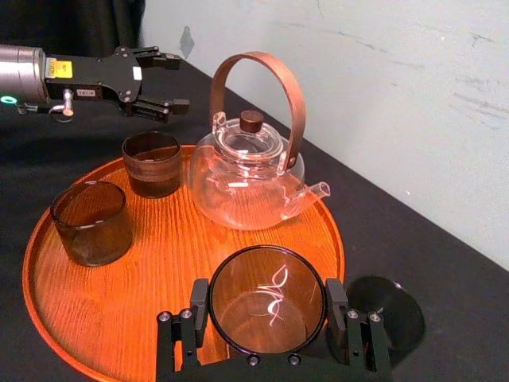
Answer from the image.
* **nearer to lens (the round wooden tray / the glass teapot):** the round wooden tray
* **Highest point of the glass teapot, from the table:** 174 mm
